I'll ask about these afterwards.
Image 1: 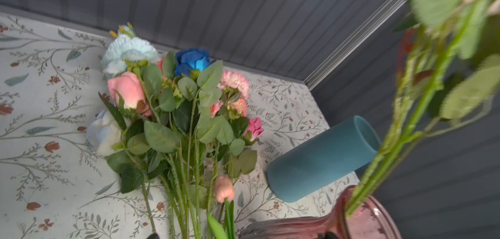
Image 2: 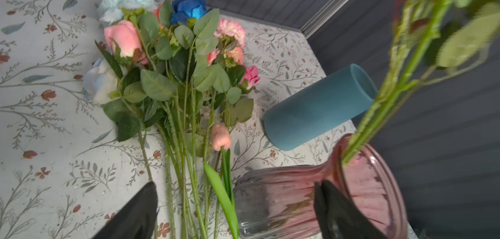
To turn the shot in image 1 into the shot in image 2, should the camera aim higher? no
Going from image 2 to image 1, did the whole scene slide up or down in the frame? down
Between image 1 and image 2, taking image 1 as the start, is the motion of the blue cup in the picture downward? no
